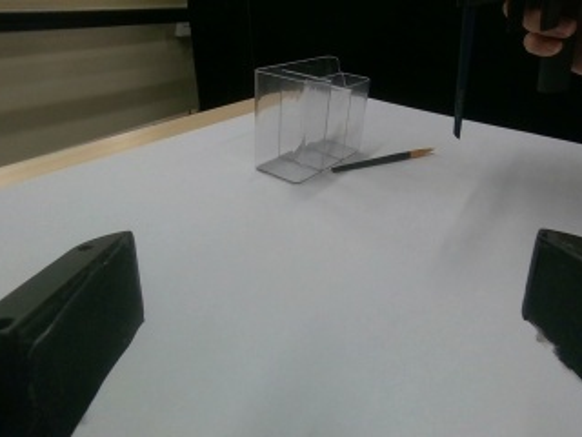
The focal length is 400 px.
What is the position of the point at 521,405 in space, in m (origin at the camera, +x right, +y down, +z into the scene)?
(0.116, 0.094, 0.197)

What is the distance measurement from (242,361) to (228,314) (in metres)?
0.036

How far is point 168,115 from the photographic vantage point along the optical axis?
1831 mm

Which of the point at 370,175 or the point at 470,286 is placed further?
the point at 370,175

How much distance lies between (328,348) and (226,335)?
58 millimetres

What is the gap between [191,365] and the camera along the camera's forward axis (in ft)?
0.679

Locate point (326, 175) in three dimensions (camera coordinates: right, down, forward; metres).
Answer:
(0.037, -0.045, 0.413)

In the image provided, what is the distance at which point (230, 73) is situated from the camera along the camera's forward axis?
4.905 ft

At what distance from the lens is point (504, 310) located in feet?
0.835

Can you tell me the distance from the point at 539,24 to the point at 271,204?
253 millimetres

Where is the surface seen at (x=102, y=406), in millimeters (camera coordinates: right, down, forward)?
(-88, 88, 184)

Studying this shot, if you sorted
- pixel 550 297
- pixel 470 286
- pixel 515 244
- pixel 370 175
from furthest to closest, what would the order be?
pixel 370 175 > pixel 515 244 > pixel 470 286 > pixel 550 297

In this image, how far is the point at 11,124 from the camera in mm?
1303

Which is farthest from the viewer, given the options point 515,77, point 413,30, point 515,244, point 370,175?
point 413,30

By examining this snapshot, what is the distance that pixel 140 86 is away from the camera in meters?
1.655

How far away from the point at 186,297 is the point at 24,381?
19.9 centimetres

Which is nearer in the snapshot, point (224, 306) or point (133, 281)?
point (133, 281)

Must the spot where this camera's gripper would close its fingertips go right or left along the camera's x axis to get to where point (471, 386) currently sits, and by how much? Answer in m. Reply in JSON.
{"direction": "right", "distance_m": 0.084}

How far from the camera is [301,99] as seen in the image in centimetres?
34.9

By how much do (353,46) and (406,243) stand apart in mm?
1000

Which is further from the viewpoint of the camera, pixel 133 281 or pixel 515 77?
pixel 515 77

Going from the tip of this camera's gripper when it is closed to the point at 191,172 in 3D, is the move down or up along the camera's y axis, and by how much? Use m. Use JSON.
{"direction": "up", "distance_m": 0.055}

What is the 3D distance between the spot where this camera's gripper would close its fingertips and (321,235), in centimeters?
20.5

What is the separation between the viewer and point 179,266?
0.900 ft

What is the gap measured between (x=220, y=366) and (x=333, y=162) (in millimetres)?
275

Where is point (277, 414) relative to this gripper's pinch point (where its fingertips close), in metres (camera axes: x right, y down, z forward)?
(-0.017, 0.085, 0.073)

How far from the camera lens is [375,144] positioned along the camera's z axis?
49.5cm
